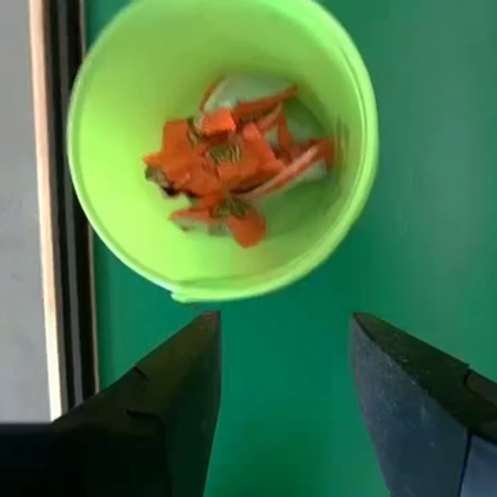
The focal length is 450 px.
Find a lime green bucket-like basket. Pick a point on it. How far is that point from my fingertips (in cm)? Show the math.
Where the fingertips would meet: pixel (288, 331), depth ≈ 11.0 cm
Lime green bucket-like basket: pixel (174, 42), depth ≈ 23.4 cm
Forward = object depth - fingertip depth = 23.4 - 11.0 = 12.4 cm
Right of the fingertips ≈ -4.8 cm
Down from the fingertips ≈ -13.0 cm
Straight-line distance = √(forward² + right² + down²) = √(12.4² + (-4.8)² + (-13.0)²) = 18.6 cm
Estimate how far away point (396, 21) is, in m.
0.291
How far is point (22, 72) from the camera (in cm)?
125.4
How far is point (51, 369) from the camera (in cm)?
36.3
